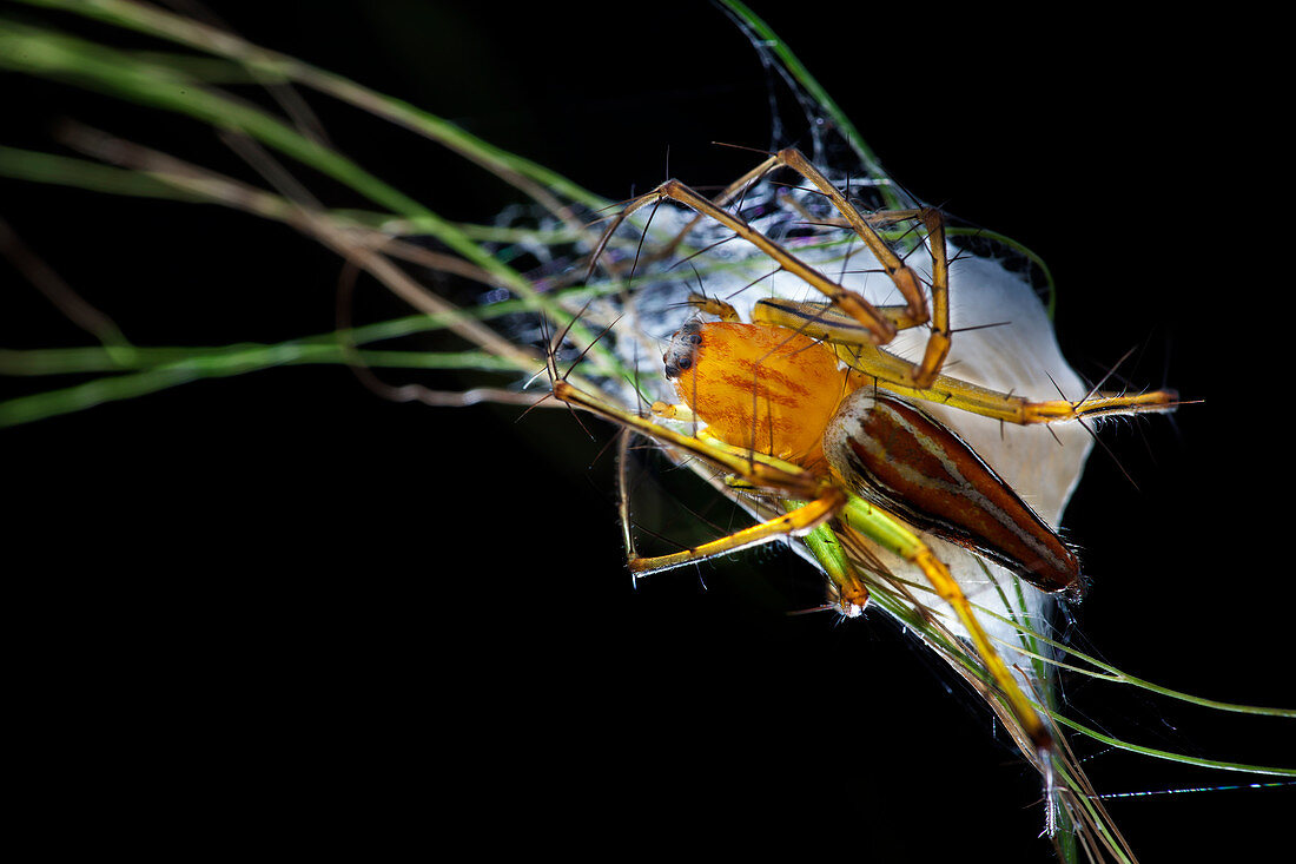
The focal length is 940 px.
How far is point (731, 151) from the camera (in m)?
0.028
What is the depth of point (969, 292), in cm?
2.7
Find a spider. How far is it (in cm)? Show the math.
Position in the image: (851, 424)
Edge pixels: (617, 217), (1047, 731)
Apparent size = √((1047 - 617)² + (731 - 217)²) = 670 px
True size ≈ 1.5 cm
Depth = focal length · true size / apparent size = 940 · 1.5 / 670 = 2.1 cm
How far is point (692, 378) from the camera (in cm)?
2.2
